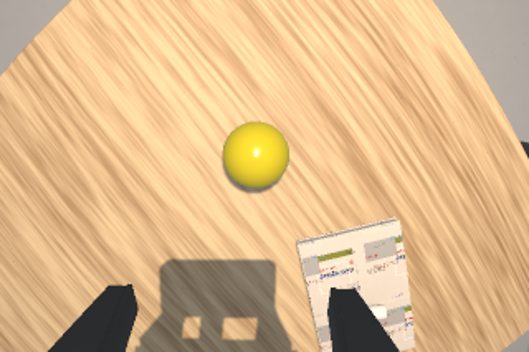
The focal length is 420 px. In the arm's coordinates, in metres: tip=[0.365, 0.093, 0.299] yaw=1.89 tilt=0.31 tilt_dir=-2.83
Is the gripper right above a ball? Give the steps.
Ball: at (255, 154)
Spot straight below the gripper: (256, 164)
Gap right in the picture ≈ 0.000 m
Gap up in the picture ≈ 0.009 m
Picture right, in the arm's axes = (cos(yaw), sin(yaw)) = (cos(1.89), sin(1.89)) = (-0.314, 0.949)
Picture up, in the arm's axes = (-sin(yaw), cos(yaw)) = (-0.949, -0.314)
Move = gap right × picture right + gap up × picture up = 0.000 × (-0.314, 0.949) + 0.009 × (-0.949, -0.314) = (-0.009, -0.003) m
Target = tip + move = (0.365, 0.093) + (-0.009, -0.003) = (0.356, 0.090) m
Length of the move = √((-0.009)² + (-0.003)²) = 0.009 m
Lined up (within 0.02 m)? 0.009 < 0.02, so yes
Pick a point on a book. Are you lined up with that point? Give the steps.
Book: at (364, 270)
Spot straight below the gripper: (256, 164)
Gap right in the picture ≈ 0.121 m
Gap up in the picture ≈ -0.124 m
Picture right, in the arm's axes = (cos(yaw), sin(yaw)) = (cos(1.89), sin(1.89)) = (-0.314, 0.949)
Picture up, in the arm's axes = (-sin(yaw), cos(yaw)) = (-0.949, -0.314)
Move = gap right × picture right + gap up × picture up = 0.121 × (-0.314, 0.949) + (-0.124) × (-0.949, -0.314) = (0.080, 0.154) m
Target = tip + move = (0.365, 0.093) + (0.080, 0.154) = (0.445, 0.247) m
Length of the move = √(0.080² + 0.154²) = 0.174 m
Lined up (within 0.02 m)? 0.174 ≥ 0.02, so no
